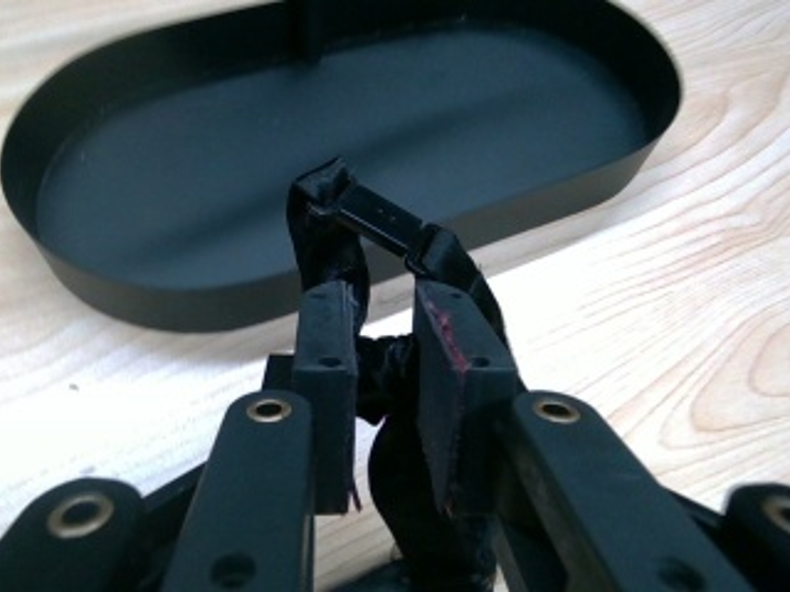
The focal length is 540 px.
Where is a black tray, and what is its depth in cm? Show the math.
Location: (492, 104)
Endpoints: (31, 233), (642, 30)
Apparent span = √((642 - 31)² + (233 - 30)²) = 644 px
Real span ≈ 29.9 cm
Depth = focal length · real span / apparent span = 540 · 29.9 / 644 = 25.1 cm
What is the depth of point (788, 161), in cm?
25.5
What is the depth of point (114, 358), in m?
0.189
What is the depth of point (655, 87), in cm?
25.7
